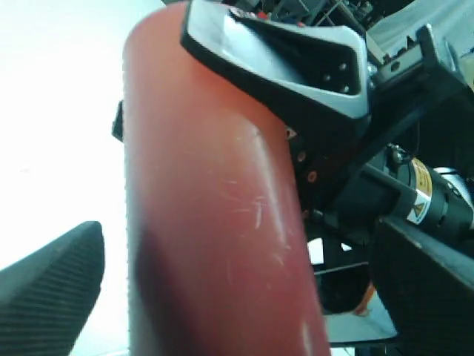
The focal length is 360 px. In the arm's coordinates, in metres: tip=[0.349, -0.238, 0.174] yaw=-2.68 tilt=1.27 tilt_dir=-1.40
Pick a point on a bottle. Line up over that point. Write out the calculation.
Bottle: at (215, 222)
Where the gripper would land: (240, 258)
Error right in the image ≈ -0.021 m
Error up in the image ≈ -0.001 m
Image right, in the arm's axes = (cos(yaw), sin(yaw)) = (cos(-2.68), sin(-2.68)) = (-0.895, -0.445)
Image up, in the arm's axes = (-sin(yaw), cos(yaw)) = (0.445, -0.895)
Move = error right * image right + error up * image up = -0.021 * (-0.895, -0.445) + (-0.001) * (0.445, -0.895) = (0.018, 0.010) m
New position = tip + move = (0.349, -0.238) + (0.018, 0.010) = (0.367, -0.228) m
Distance to move = sqrt(0.018^2 + 0.010^2) = 0.021 m
Lined up to begin with (within 0.02 m)? 0.021 >= 0.02, so no
